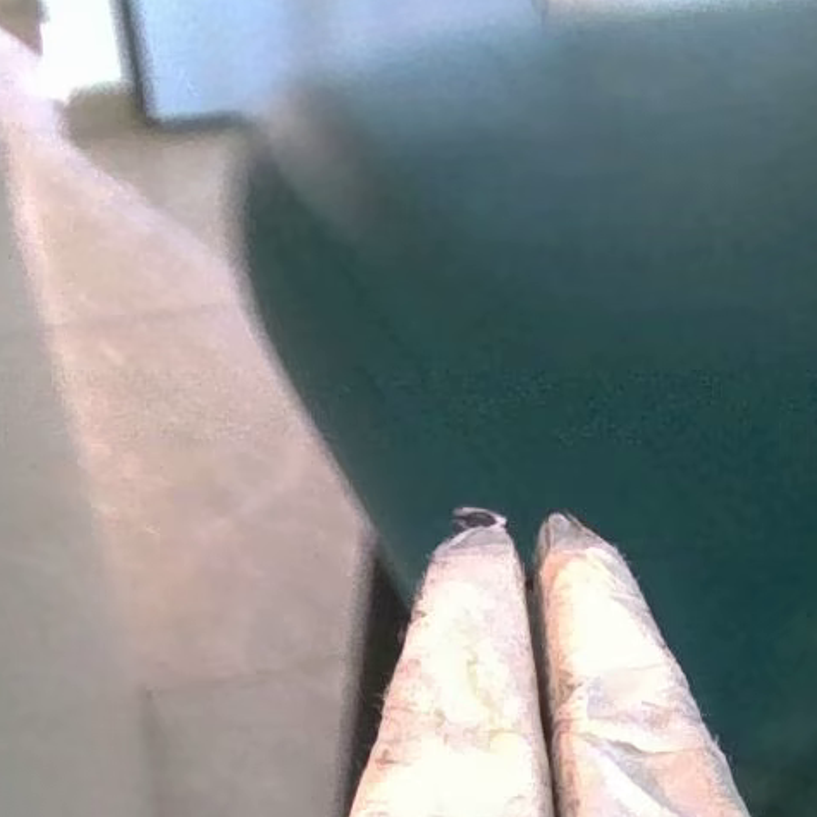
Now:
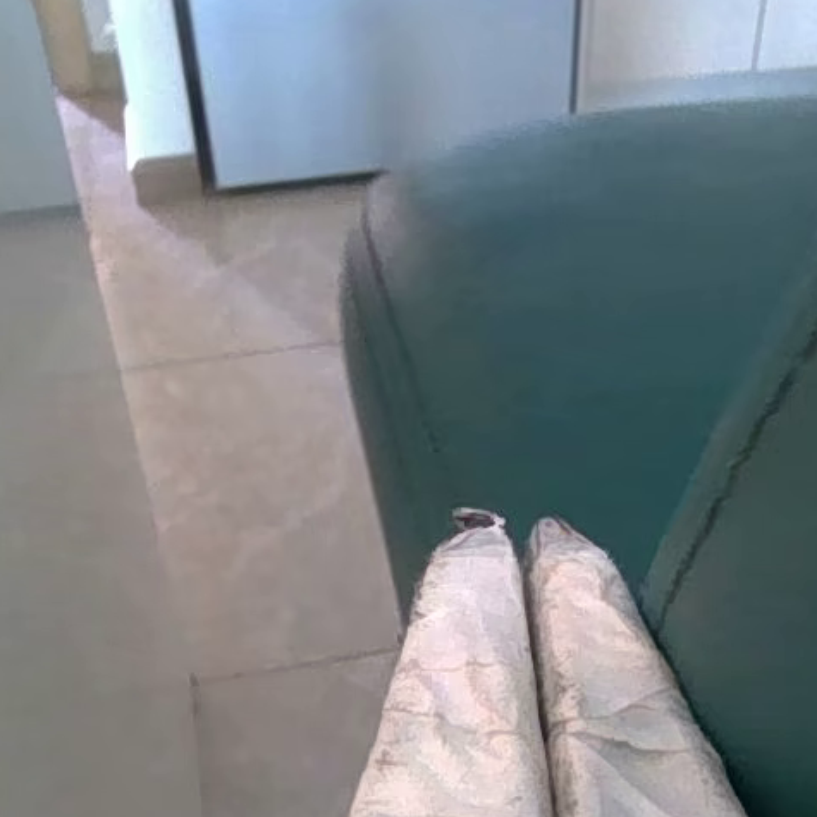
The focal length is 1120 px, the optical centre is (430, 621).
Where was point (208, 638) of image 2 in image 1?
[158, 642]
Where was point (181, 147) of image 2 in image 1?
[110, 70]
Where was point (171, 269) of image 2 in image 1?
[101, 211]
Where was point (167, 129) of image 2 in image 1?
[93, 49]
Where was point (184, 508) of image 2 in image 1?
[126, 488]
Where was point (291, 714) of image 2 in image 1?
[254, 731]
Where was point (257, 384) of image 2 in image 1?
[201, 346]
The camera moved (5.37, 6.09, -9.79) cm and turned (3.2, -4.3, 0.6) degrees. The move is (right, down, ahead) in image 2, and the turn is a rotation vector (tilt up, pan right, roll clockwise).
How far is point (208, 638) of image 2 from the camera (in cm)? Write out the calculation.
In image 1: (158, 642)
Lens distortion: small
Corrected for the turn = (158, 642) rotated by (-3.2, 4.3, -0.6) degrees = (246, 706)
Shift in y = 706 - 638 = 68 px
Pixels from centre = 706 - 621 = 85 px
Depth = (focal length * move down - pixels from centre * move ahead) / shift = (1120 * 6.09 - 85 * (-9.79)) / 68 = (6820.8 - (-832.15)) / 68 = 7652.95 / 68 = 112.5 cm
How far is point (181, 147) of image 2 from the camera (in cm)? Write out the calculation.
In image 1: (110, 70)
Lens distortion: small
Corrected for the turn = (110, 70) rotated by (-3.2, 4.3, -0.6) degrees = (201, 158)
Shift in x = 201 - 181 = 20 px
Pixels from centre = 201 - 430 = -229 px
Depth = (focal length * move right - pixels from centre * move ahead) / shift = (1120 * 5.37 - (-229) * (-9.79)) / 20 = (6014.4 - 2241.91) / 20 = 3772.49 / 20 = 188.6 cm
